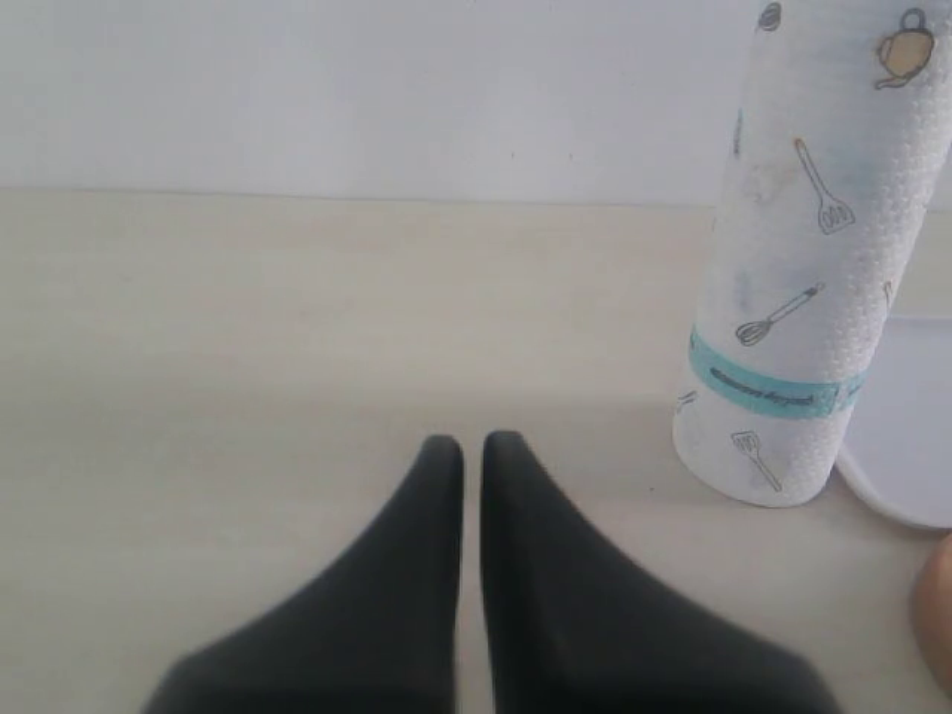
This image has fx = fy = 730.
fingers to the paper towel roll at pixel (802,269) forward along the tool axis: 19.1 cm
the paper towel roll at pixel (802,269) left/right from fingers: right by 13.4 cm
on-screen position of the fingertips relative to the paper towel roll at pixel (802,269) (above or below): below
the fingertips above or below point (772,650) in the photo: above
